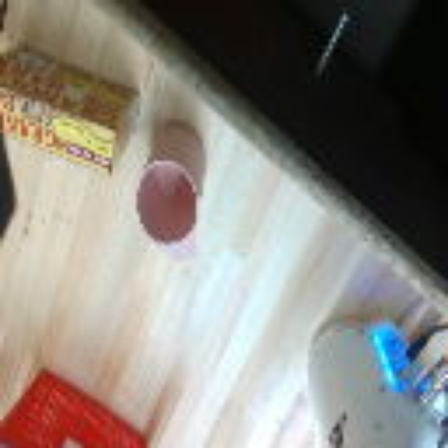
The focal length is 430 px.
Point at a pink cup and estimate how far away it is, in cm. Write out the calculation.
Position in the image: (169, 190)
Edge pixels: (142, 189), (197, 196)
Span in the image = sqrt((197 - 142)^2 + (196 - 189)^2) = 55 px
Actual span: about 7.2 cm
Depth = focal length * actual span / span in the image = 430 * 7.2 / 55 = 56.3 cm
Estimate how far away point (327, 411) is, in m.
0.563
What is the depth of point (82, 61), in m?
0.554
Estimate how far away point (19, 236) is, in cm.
65.8
